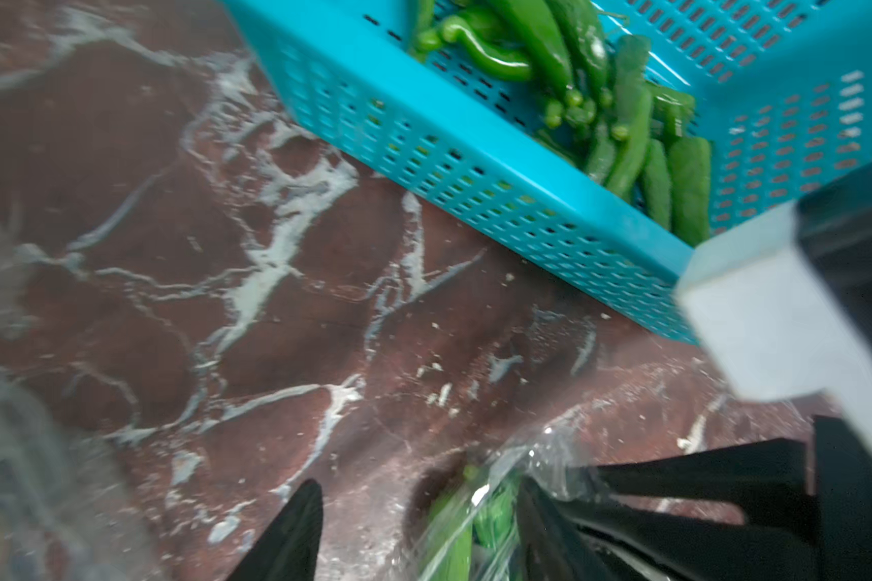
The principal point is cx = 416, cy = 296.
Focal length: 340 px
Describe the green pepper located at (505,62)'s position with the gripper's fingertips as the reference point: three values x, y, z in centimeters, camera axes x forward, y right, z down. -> 9.6, 4.9, -17.5
